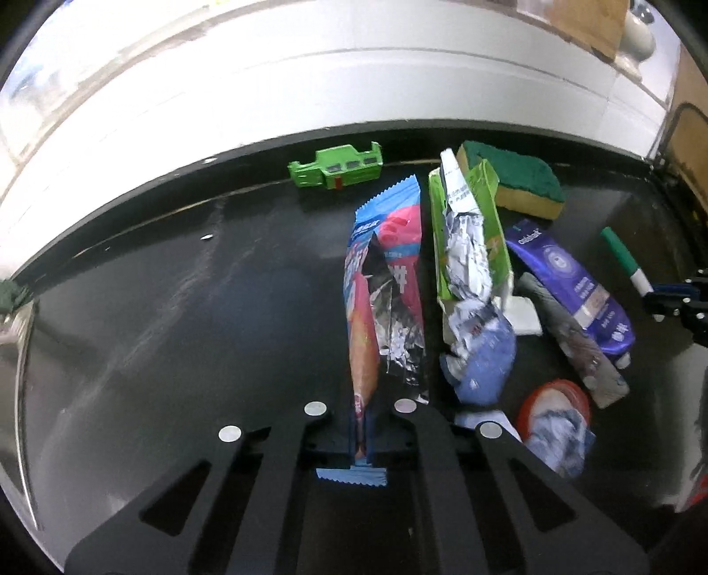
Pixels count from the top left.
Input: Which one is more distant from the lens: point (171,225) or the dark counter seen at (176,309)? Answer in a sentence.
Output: When point (171,225) and the dark counter seen at (176,309) are compared by camera distance, the farther is point (171,225).
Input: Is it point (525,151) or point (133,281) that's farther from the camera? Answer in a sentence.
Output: Between point (525,151) and point (133,281), the greater distance from the camera belongs to point (525,151).
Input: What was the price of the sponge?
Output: Cannot be determined from the photo.
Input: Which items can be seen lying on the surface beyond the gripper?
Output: Toy vehicle, wrappers, sponge, purple tube, marker.
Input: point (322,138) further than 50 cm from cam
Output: no
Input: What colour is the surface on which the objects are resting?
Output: The surface is black.
